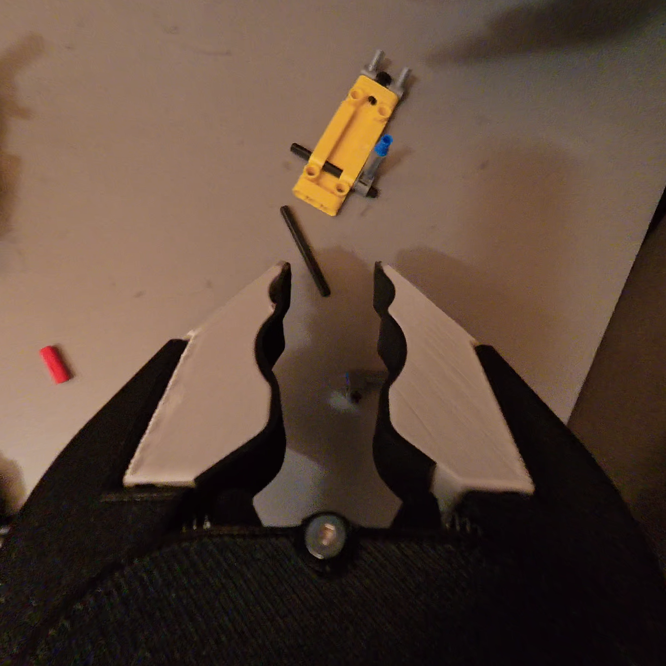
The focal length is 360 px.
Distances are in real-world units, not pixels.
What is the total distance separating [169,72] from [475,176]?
0.162m

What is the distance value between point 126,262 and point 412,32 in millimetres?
194

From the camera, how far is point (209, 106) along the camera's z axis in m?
0.167

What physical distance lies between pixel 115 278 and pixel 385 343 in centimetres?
12.4

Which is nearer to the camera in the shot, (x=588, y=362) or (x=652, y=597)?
(x=652, y=597)

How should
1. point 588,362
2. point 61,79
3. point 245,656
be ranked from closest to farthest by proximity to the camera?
point 245,656
point 61,79
point 588,362

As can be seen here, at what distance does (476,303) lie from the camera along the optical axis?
0.184 meters

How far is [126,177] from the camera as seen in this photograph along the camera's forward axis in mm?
159

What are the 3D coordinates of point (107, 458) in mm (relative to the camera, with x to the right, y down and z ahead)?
(-41, 22, 68)

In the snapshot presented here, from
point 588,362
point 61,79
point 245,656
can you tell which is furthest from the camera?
point 588,362

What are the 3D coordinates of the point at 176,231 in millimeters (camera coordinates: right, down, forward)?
(-72, -48, 161)

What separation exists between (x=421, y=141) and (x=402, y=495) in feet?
0.577

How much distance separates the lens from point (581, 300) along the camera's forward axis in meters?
0.194

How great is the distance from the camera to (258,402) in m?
0.079

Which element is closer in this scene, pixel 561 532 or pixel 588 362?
pixel 561 532

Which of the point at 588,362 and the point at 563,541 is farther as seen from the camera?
the point at 588,362

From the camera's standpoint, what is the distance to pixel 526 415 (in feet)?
0.253

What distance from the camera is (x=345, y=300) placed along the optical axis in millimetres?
173

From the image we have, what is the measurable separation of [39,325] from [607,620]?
191mm

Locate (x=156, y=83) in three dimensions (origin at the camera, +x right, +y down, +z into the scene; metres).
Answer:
(-0.084, -0.120, 0.163)

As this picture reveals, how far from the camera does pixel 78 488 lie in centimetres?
6.4

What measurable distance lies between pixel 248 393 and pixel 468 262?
0.477 feet

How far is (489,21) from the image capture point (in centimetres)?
19.6
